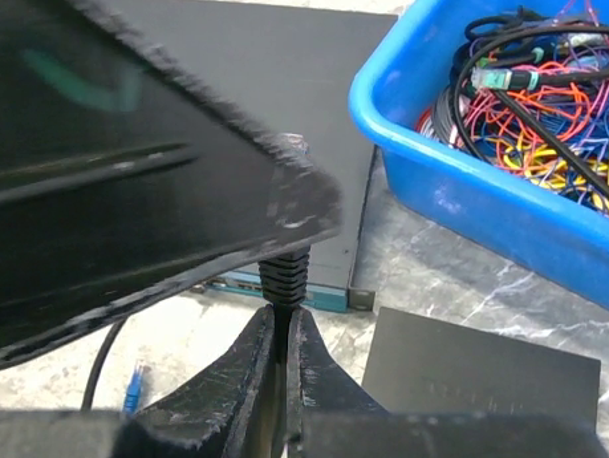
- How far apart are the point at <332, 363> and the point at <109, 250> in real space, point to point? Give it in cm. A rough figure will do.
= 5
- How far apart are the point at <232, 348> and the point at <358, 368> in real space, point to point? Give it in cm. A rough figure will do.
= 30
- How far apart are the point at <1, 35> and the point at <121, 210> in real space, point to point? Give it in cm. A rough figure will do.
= 3
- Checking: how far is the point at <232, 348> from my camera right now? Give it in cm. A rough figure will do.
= 11
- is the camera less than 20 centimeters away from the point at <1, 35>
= yes
